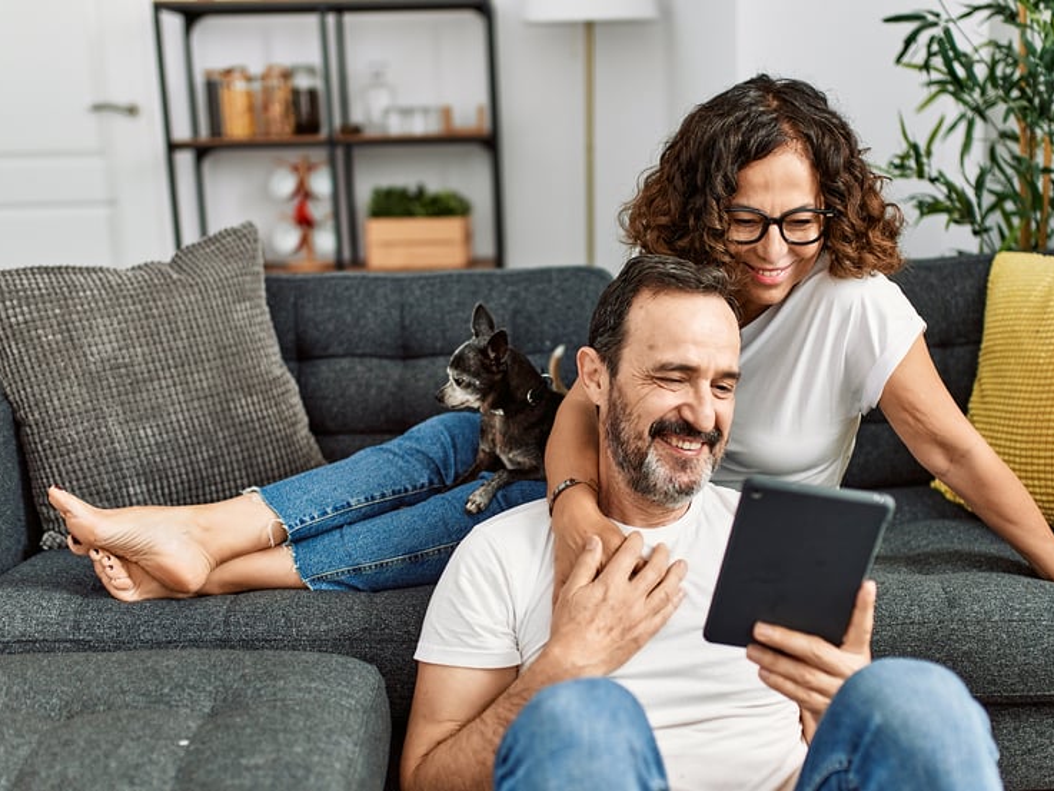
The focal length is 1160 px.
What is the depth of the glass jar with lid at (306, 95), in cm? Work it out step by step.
Edge pixels: (305, 64), (308, 134)
True size ≈ 26.0 cm
Size in the image = √((308 - 305)² + (134 - 64)²) = 70 px
Depth = focal length · true size / size in the image = 1160 · 26.0 / 70 = 430.9 cm
